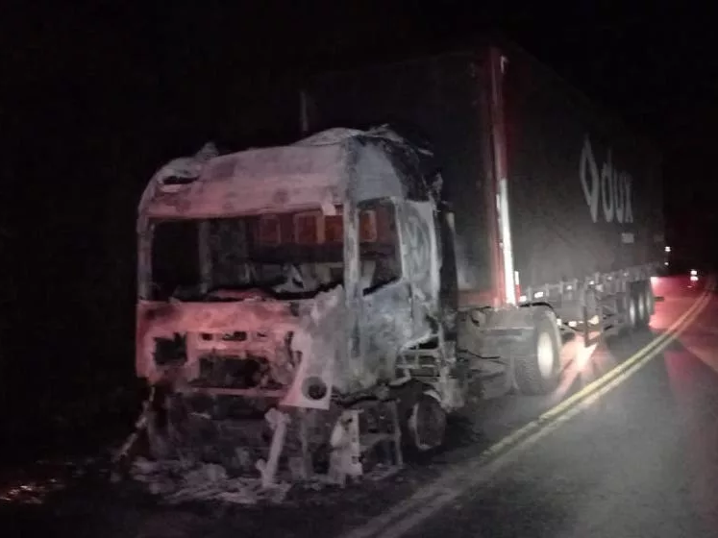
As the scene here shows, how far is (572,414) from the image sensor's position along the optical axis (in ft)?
34.4

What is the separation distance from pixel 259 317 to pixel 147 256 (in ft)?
5.06

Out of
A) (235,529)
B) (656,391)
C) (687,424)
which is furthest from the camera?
(656,391)

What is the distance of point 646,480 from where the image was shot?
7599 millimetres

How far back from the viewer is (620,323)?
688 inches

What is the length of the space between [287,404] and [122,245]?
22.9 ft

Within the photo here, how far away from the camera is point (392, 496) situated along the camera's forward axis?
749cm

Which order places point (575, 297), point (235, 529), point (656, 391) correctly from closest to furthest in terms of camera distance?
point (235, 529) → point (656, 391) → point (575, 297)

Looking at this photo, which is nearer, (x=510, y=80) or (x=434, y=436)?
(x=434, y=436)

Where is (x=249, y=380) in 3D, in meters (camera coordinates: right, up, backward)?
(-0.98, -1.00, -8.36)

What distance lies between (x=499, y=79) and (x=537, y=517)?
18.4 ft

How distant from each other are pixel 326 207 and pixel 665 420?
459 centimetres

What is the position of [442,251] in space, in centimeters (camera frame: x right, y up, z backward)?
(88, 19, -989)

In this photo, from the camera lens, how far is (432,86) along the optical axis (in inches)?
429

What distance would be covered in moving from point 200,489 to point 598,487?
3244mm

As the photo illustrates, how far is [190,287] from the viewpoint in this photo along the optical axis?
9306mm

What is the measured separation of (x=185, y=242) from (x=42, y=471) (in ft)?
8.47

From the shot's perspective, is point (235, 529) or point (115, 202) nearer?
point (235, 529)

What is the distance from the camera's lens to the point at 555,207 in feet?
42.5

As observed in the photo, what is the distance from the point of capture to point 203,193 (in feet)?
28.4

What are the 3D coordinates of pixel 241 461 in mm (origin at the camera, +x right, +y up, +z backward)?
(-1010, -1659, -8090)

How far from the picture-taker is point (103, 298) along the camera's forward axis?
45.2ft

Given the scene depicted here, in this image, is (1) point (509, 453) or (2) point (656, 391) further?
(2) point (656, 391)
